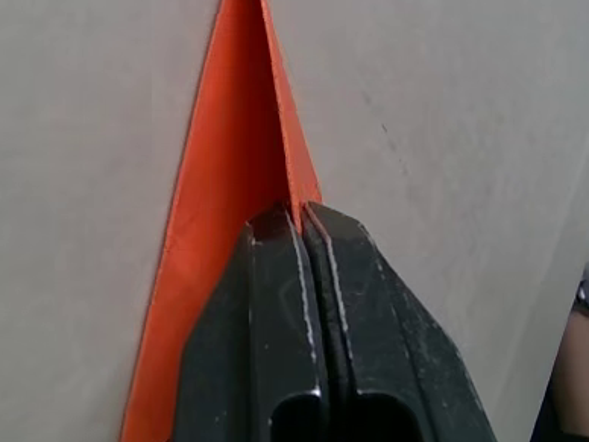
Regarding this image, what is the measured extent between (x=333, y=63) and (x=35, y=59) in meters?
0.069

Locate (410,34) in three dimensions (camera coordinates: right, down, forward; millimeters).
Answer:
(31, -50, 158)

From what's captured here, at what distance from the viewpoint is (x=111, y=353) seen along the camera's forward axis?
92 mm

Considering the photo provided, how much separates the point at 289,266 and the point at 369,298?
10 mm

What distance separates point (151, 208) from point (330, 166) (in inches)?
1.93

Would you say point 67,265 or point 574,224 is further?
point 574,224

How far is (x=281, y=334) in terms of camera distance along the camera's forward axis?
6.4 centimetres

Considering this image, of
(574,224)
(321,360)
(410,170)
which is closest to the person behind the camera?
(321,360)

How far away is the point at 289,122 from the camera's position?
0.367 ft

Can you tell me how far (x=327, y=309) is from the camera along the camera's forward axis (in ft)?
0.227

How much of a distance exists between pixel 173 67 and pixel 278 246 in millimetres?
42

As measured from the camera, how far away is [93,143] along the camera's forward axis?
0.289 feet

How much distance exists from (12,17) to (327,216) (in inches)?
2.03

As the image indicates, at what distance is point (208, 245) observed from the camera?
98 mm

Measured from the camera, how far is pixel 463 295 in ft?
0.633

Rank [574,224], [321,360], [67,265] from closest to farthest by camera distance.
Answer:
1. [321,360]
2. [67,265]
3. [574,224]

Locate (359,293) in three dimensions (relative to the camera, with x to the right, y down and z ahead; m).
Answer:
(0.007, 0.008, 0.070)

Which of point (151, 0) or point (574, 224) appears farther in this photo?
point (574, 224)

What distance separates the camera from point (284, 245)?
7.5cm

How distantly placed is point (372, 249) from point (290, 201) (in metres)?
0.024

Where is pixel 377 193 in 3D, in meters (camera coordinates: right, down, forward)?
(0.020, -0.007, 0.150)

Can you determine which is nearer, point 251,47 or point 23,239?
point 23,239

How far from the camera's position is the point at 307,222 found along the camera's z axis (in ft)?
0.276
